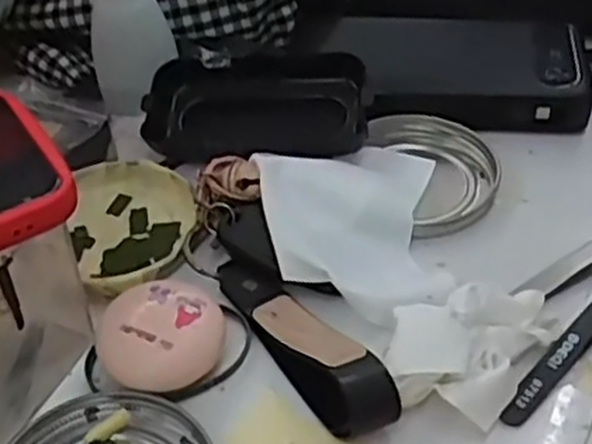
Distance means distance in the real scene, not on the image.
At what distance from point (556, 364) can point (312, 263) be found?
10.1 cm

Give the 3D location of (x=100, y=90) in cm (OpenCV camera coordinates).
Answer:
(-10.6, -7.1, 44.4)

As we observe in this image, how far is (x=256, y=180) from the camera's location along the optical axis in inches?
14.39

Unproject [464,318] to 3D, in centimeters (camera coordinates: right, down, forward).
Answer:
(6.4, 3.6, 31.1)

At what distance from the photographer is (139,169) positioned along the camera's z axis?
0.399 metres

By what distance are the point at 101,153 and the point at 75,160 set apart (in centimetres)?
1.4

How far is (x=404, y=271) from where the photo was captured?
1.142ft

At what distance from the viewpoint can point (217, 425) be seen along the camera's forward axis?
0.306 metres

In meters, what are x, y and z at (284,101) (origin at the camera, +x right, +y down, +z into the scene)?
(-0.006, -0.061, 0.419)

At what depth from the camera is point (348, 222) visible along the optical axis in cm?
36.0

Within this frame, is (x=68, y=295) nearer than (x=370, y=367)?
No

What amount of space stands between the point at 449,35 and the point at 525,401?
211 millimetres

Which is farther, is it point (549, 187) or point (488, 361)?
point (549, 187)

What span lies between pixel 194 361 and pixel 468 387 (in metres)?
0.100

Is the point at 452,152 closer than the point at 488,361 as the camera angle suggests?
No

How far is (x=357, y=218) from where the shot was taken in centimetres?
36.4

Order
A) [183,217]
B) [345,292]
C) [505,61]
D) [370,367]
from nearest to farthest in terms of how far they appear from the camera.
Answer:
[370,367]
[345,292]
[183,217]
[505,61]

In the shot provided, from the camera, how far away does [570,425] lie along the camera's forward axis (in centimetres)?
29.9

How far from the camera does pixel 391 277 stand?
0.341 metres

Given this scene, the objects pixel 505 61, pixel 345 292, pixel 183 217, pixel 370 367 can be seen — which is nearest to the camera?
pixel 370 367

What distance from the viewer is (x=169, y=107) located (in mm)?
420

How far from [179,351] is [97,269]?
0.079m

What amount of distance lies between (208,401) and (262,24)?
0.226m
